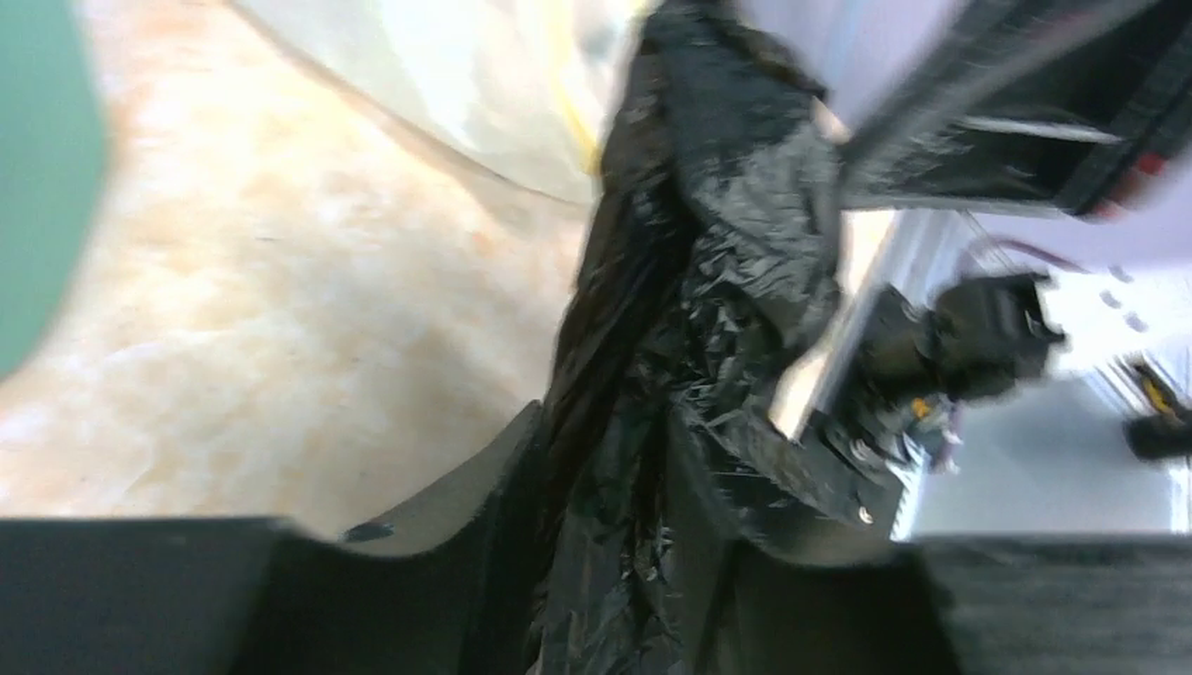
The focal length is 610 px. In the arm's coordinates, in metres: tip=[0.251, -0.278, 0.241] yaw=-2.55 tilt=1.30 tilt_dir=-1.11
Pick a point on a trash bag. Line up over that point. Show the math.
Trash bag: at (706, 301)
Spot straight below the gripper: (606, 416)
Offset right in the image: about 0.004 m
Offset up in the image: about 0.015 m
Image right, in the arm's axes = (cos(yaw), sin(yaw)) = (cos(-2.55), sin(-2.55)) = (-0.830, -0.558)
Image up, in the arm's axes = (-sin(yaw), cos(yaw)) = (0.558, -0.830)
Move = offset right * image right + offset up * image up = 0.004 * (-0.830, -0.558) + 0.015 * (0.558, -0.830) = (0.005, -0.015) m
New position = tip + move = (0.251, -0.278) + (0.005, -0.015) = (0.256, -0.293) m
Distance to move = sqrt(0.005^2 + (-0.015)^2) = 0.016 m
Lined up before moving (within 0.02 m)? 0.016 < 0.02, so yes
